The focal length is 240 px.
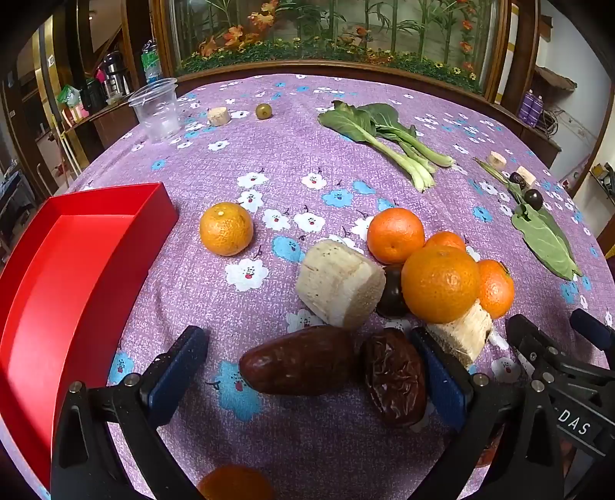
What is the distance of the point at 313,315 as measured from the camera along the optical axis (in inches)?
4.66

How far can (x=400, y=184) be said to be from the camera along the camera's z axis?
180 millimetres

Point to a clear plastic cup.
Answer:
[157, 109]

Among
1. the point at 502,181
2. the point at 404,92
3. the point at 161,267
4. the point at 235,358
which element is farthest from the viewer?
the point at 404,92

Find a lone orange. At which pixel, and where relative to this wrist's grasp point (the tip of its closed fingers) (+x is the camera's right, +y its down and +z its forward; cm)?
[226,228], offset (-4.4, -5.2, -0.5)

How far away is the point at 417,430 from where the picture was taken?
81 millimetres

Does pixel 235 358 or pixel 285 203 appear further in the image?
pixel 285 203

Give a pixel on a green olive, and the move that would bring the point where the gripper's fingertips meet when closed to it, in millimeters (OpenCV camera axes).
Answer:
(263, 110), offset (-57, -232, 136)

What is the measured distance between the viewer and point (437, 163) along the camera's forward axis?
20.9 centimetres

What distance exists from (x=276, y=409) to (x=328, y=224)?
0.379ft

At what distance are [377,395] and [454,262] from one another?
61 mm

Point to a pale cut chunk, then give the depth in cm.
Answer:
(340, 282), 9.4 cm

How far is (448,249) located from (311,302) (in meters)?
0.064

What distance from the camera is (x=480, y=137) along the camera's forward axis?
301mm

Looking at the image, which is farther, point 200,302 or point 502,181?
point 502,181

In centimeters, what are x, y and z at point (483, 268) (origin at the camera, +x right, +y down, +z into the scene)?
(9.9, 0.5, 10.6)

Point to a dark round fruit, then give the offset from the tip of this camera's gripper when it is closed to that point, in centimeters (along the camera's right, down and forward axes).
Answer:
(391,292), offset (4.1, -1.9, -2.2)

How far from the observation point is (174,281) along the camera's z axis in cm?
12.8

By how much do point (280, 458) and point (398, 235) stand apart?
125 millimetres

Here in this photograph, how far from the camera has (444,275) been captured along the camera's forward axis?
0.078 m

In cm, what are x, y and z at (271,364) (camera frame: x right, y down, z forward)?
(-1.3, 3.9, 8.0)

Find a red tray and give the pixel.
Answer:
[57,269]

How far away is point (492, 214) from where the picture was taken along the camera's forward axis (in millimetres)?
171
